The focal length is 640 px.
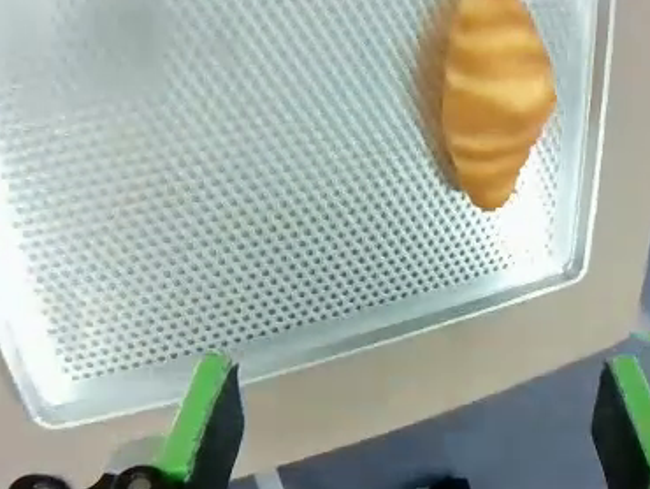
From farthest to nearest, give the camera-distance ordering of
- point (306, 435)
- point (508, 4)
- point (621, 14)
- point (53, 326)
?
point (306, 435) > point (621, 14) > point (53, 326) > point (508, 4)

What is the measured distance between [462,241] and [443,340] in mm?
80

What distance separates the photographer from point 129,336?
1.220 ft

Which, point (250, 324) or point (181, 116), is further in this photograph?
point (250, 324)

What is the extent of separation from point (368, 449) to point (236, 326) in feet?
5.051

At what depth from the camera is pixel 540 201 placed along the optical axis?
1.408 ft

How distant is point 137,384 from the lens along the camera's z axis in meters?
0.386

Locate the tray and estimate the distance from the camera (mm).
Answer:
(118, 108), 313 mm

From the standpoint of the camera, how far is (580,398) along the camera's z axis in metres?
2.063

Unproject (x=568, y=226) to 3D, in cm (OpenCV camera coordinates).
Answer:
(18.0, -1.2, 44.9)

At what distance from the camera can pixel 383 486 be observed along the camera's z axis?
191.9cm

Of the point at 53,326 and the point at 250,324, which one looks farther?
the point at 250,324

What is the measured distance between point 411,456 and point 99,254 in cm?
172.6

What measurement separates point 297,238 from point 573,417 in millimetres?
2044

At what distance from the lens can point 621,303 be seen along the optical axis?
1.689 ft

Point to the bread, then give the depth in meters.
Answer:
(489,94), 0.327 meters

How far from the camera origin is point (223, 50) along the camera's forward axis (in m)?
0.317

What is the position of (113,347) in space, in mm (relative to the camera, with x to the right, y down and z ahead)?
(-129, 63, 371)

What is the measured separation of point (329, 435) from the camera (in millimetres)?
464
